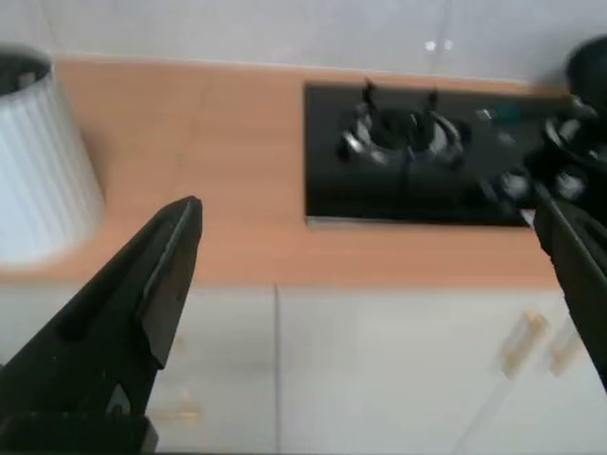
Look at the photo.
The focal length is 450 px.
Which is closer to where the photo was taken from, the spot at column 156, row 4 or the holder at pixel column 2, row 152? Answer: the holder at pixel column 2, row 152
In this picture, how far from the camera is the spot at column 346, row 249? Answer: 56.7 cm
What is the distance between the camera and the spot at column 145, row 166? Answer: 67.5 cm
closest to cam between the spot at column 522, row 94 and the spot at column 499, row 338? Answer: the spot at column 499, row 338
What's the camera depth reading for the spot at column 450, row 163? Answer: 70.4 cm
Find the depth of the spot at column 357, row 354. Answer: 67.5 cm
